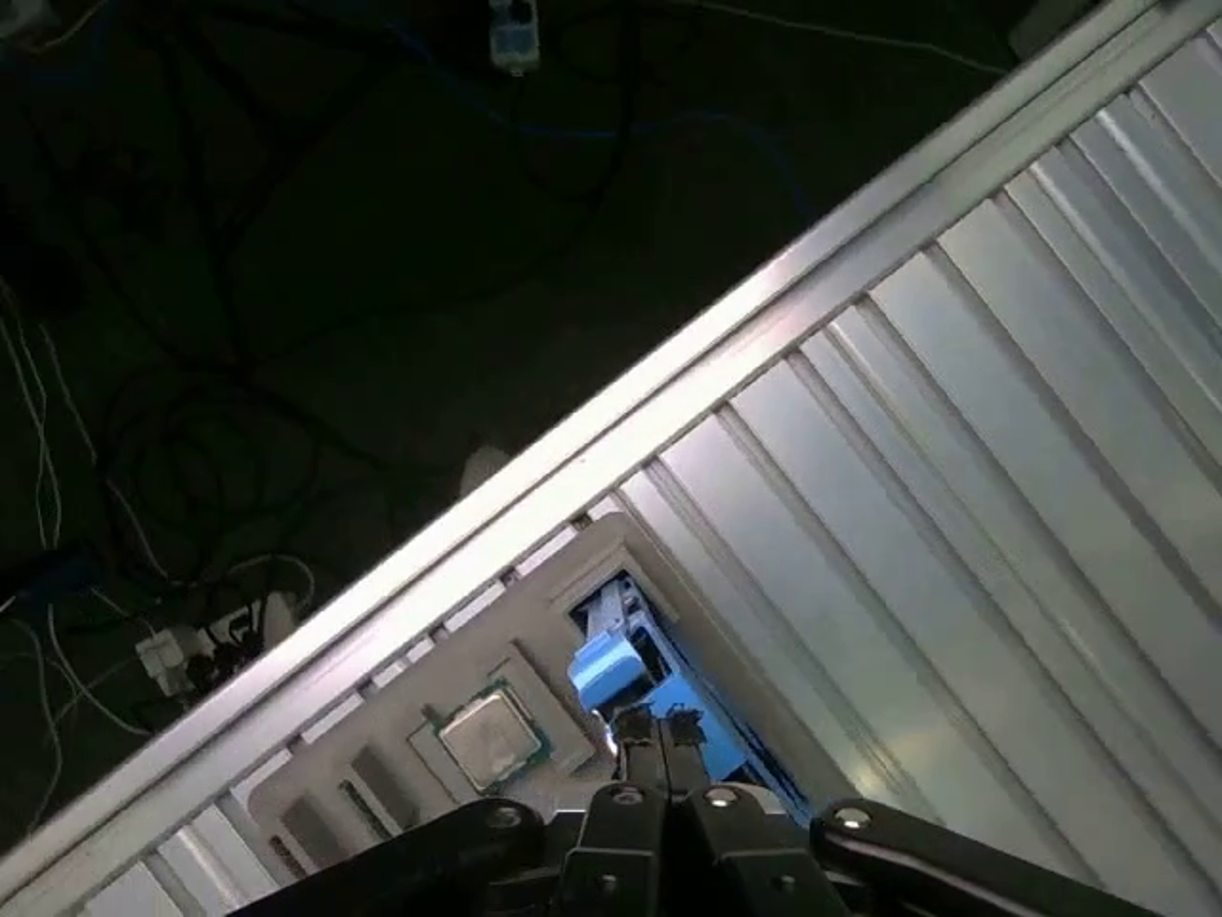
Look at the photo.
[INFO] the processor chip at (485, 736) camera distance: 30.9 cm
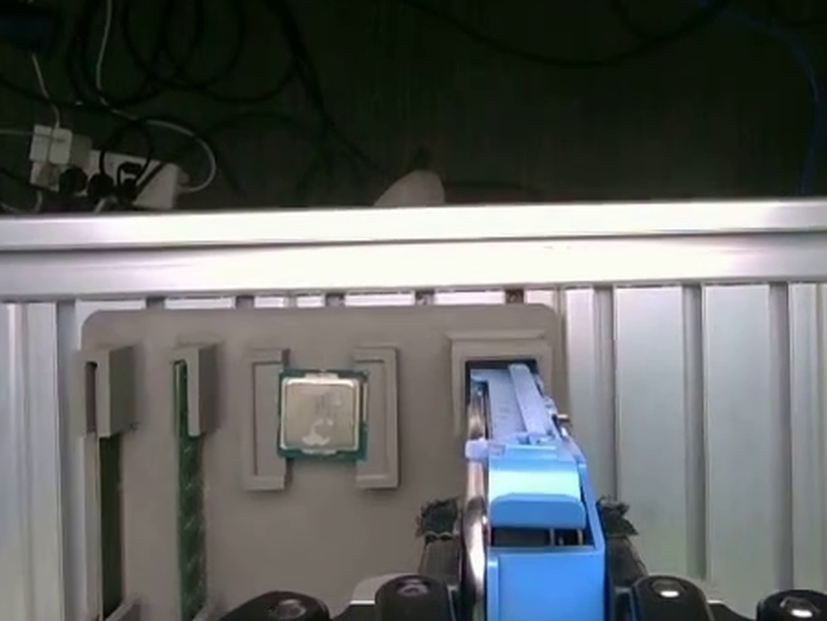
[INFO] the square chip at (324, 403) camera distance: 30.0 cm
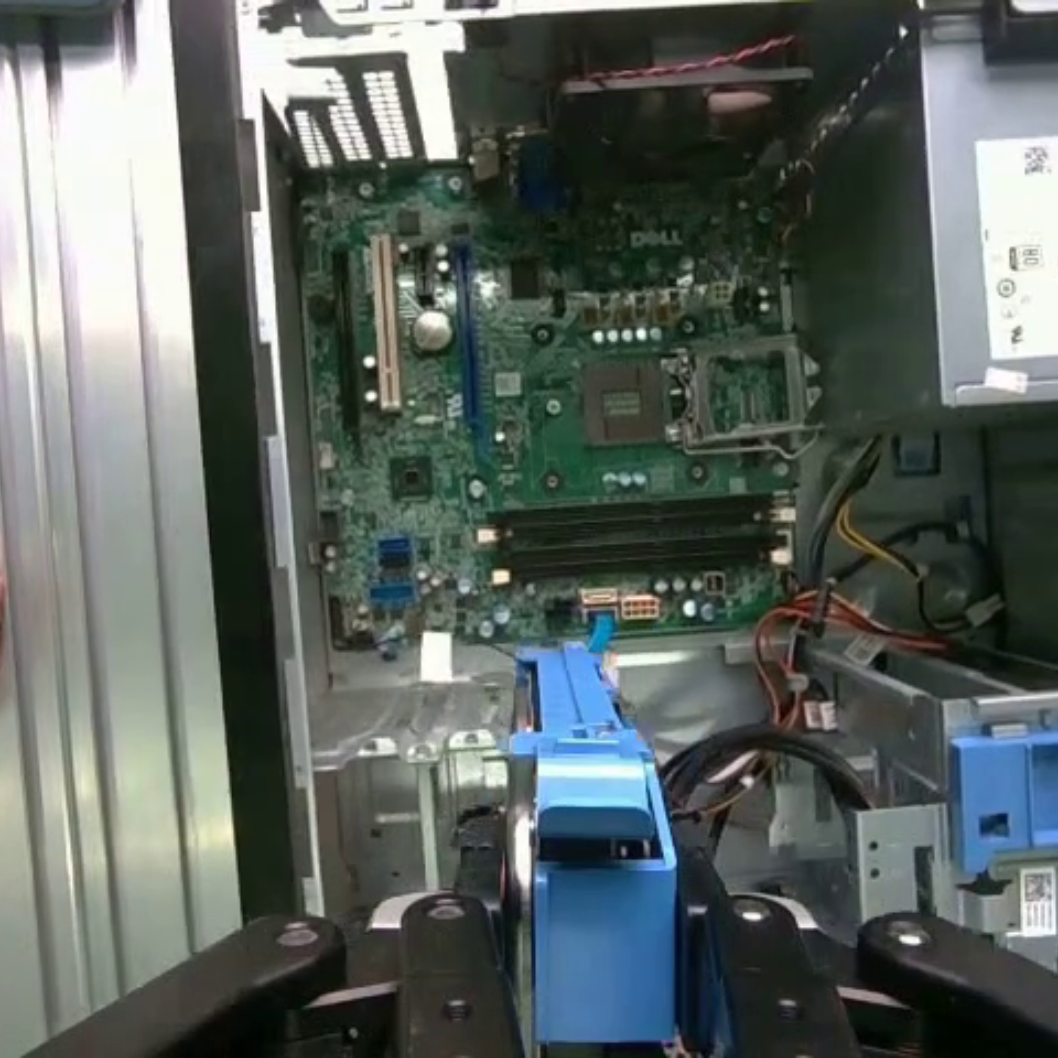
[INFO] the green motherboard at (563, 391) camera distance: 44.5 cm
